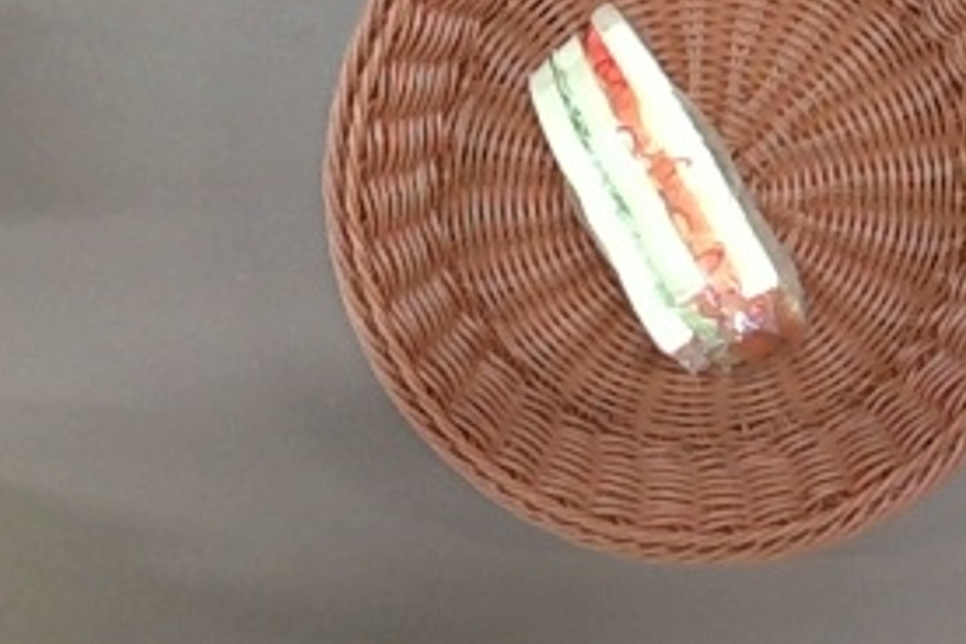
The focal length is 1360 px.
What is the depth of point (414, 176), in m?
0.548
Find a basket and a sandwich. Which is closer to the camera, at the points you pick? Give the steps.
Basket: pixel (474, 358), depth ≈ 57.1 cm
Sandwich: pixel (659, 183), depth ≈ 47.9 cm
Depths: 47.9 < 57.1
Closer: sandwich
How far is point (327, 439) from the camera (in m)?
0.607
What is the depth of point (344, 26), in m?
0.556
